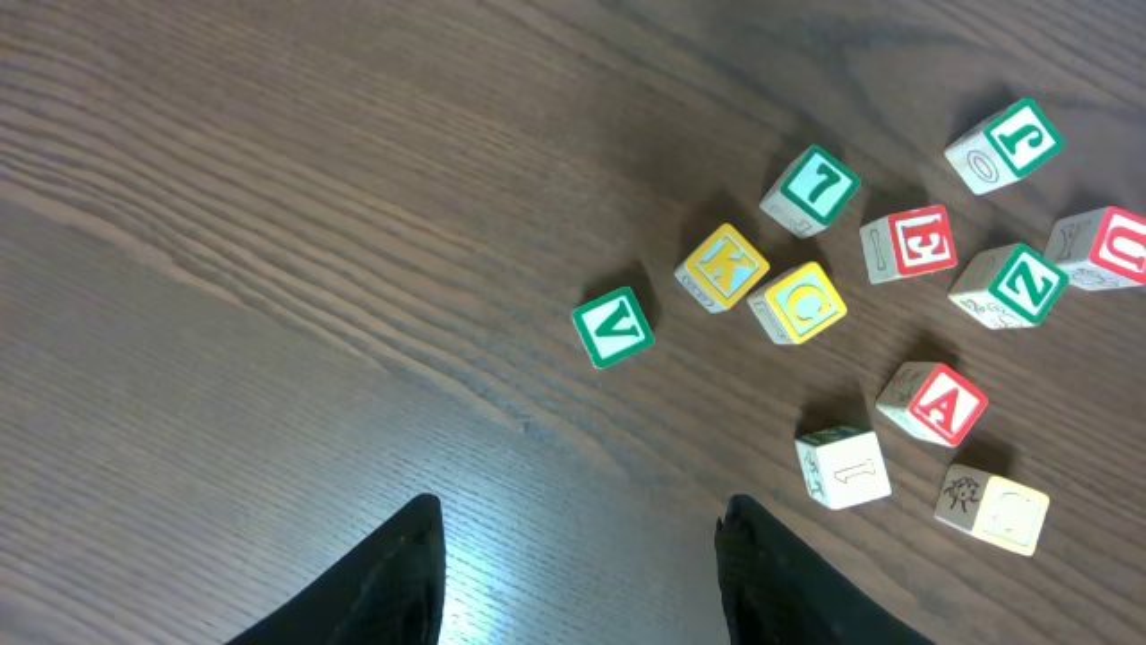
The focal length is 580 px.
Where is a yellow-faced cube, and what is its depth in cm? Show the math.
Position in the image: (797, 305)
Endpoints: (780, 276), (815, 334)
Apparent size = √((815 - 780)² + (334 - 276)²) = 68 px
Real size ≈ 3.2 cm
Distance = focal length · real size / apparent size = 580 · 3.2 / 68 = 27.3 cm
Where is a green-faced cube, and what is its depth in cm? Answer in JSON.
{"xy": [1009, 287], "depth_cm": 27.1}
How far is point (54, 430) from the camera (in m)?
0.30
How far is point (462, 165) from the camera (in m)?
0.30
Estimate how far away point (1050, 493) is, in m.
0.30
